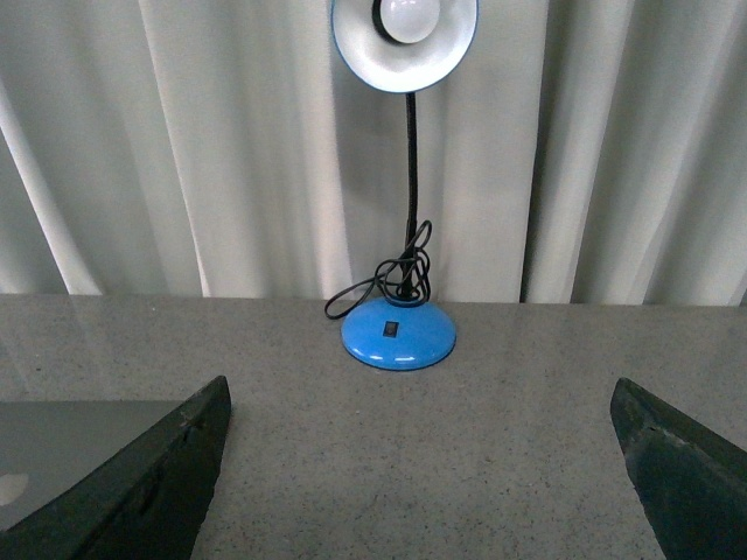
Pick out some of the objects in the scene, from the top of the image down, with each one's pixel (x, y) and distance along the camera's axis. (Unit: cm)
- blue desk lamp: [406, 47], 39.0 cm
- white curtain: [578, 151], 53.1 cm
- gray flat panel: [48, 448], 41.6 cm

